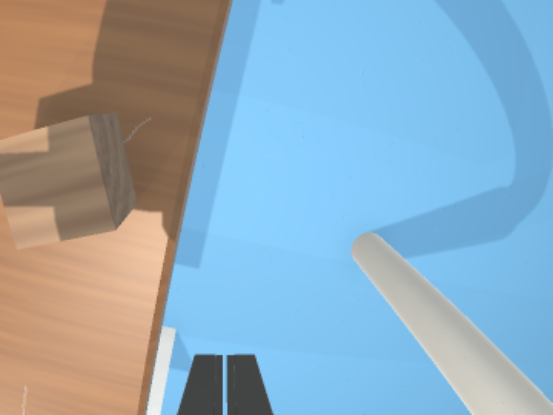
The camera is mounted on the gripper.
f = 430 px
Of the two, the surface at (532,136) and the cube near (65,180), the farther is the surface at (532,136).
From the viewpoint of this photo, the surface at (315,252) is 1079 mm away.
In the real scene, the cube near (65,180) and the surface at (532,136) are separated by 1287 mm, point to point.
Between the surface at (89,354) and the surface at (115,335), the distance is 11 mm.
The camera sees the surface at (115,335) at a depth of 110 mm.
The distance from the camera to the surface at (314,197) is 1045 mm.
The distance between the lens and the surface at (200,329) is 1094 mm.
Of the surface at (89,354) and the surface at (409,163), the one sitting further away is the surface at (409,163).
